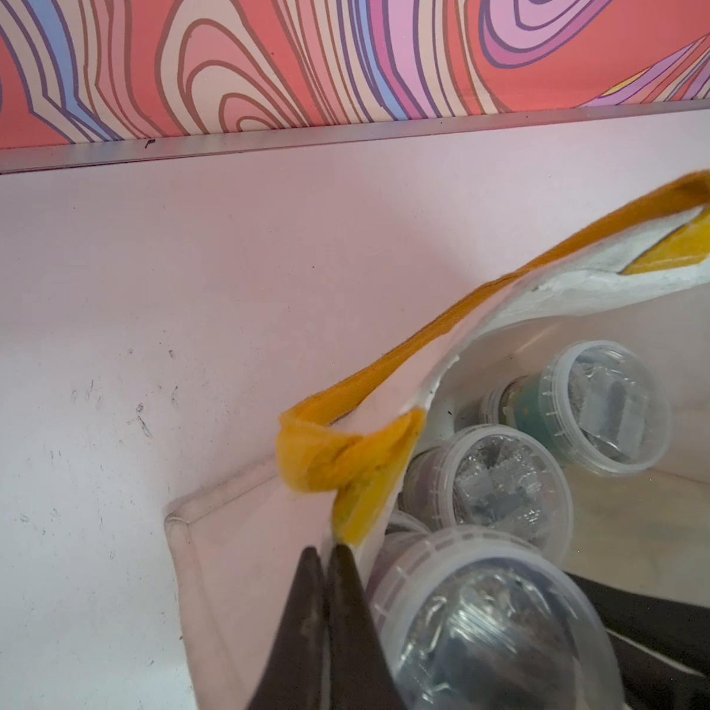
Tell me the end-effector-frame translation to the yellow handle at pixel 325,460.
0.2 cm right, 2.1 cm up, 1.4 cm forward.
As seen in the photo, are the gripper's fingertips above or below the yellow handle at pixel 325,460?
Below.
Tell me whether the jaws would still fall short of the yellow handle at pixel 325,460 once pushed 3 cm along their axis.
Nope.
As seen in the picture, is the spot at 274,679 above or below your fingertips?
Below.
